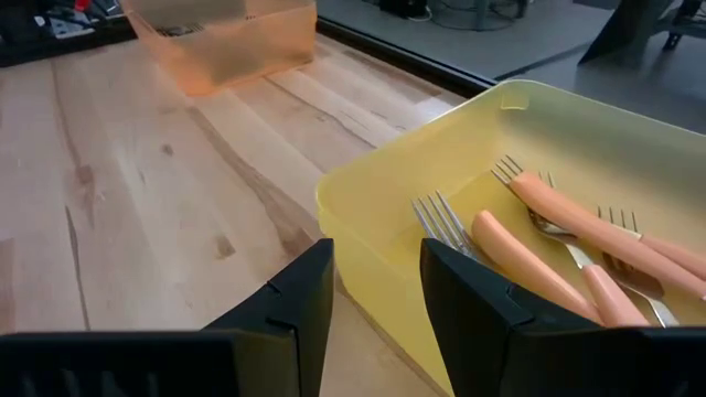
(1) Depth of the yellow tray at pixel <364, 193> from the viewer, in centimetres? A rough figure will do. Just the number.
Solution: 20
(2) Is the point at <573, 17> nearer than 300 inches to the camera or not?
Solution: Yes
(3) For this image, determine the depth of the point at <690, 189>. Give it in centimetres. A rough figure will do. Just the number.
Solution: 20
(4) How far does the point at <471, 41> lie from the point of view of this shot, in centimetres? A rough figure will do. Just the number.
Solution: 289
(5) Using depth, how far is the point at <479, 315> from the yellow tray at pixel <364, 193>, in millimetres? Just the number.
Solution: 130
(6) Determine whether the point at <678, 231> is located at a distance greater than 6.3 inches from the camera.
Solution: Yes
